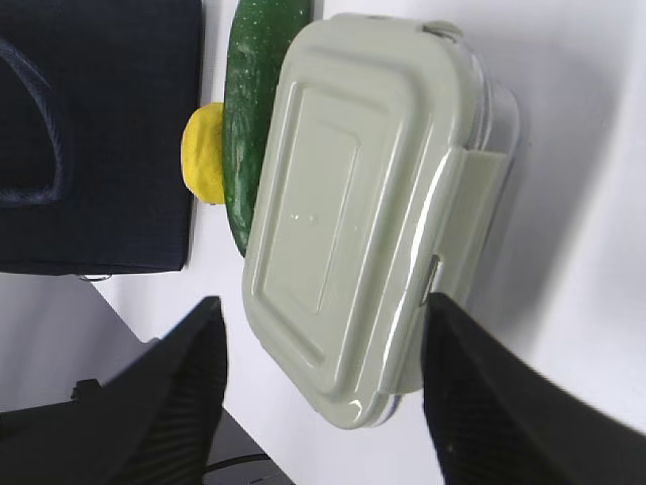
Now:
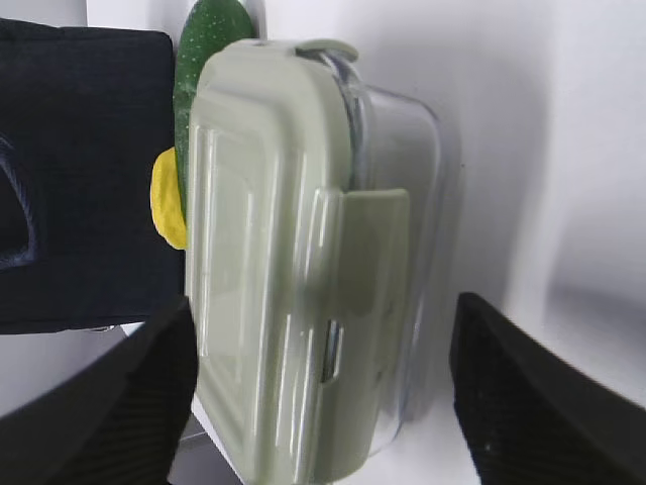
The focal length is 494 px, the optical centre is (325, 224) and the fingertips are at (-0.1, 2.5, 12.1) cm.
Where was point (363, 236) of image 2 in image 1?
[472, 188]
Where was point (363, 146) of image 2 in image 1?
[484, 114]
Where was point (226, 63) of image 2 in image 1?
[340, 31]
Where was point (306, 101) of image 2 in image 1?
[440, 70]
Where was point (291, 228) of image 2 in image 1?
[408, 177]
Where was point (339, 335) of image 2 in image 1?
[437, 268]
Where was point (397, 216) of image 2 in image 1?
[495, 175]
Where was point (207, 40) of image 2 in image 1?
[270, 7]
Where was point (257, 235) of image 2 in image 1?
[366, 182]
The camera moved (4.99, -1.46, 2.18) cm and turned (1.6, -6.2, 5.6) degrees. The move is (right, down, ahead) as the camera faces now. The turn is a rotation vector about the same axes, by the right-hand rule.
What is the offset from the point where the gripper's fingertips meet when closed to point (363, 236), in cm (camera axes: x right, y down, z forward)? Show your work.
Match in image 1: (472, 188)
Lens distortion: small
Corrected for the turn = (472, 188) rotated by (-1.6, 6.2, -5.6) degrees = (528, 183)
Parallax in x = 528 − 363 = 165 px
Pixels from centre = 528 − 325 = 203 px
Depth = (focal length × move right − pixels from centre × move ahead) ÷ parallax = (494 × 4.99 − 203 × 2.18) ÷ 165 = (2465.06 − 442.54) ÷ 165 = 2022.52 ÷ 165 = 12.3 cm
Right of the camera = (x − centre x) × depth ÷ focal length = (363 − 325) × 12.3 ÷ 494 = 0.9 cm
Down from the camera = (y − centre y) × depth ÷ focal length = (236 − 224) × 12.3 ÷ 494 = 0.3 cm
Offset = (right, down, depth) − fingertips = (0.9, 0.3, 12.3) − (-0.1, 2.5, 12.1) = (1.0, -2.2, 0.2) cm
Would closing now pinch that exact spot? no
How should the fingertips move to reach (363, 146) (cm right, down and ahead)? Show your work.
Match in image 1: (484, 114)
Lens distortion: small
Corrected for the turn = (484, 114) rotated by (-1.6, 6.2, -5.6) degrees = (533, 106)
Parallax in x = 533 − 363 = 170 px
Pixels from centre = 533 − 325 = 208 px
Depth = (focal length × move right − pixels from centre × move ahead) ÷ parallax = (494 × 4.99 − 208 × 2.18) ÷ 170 = (2465.06 − 453.44) ÷ 170 = 2011.62 ÷ 170 = 11.8 cm
Right of the camera = (x − centre x) × depth ÷ focal length = (363 − 325) × 11.8 ÷ 494 = 0.9 cm
Down from the camera = (y − centre y) × depth ÷ focal length = (146 − 224) × 11.8 ÷ 494 = -1.9 cm
Offset = (right, down, depth) − fingertips = (0.9, -1.9, 11.8) − (-0.1, 2.5, 12.1) = (1.0, -4.4, -0.3) cm
Would closing now pinch that exact spot? no
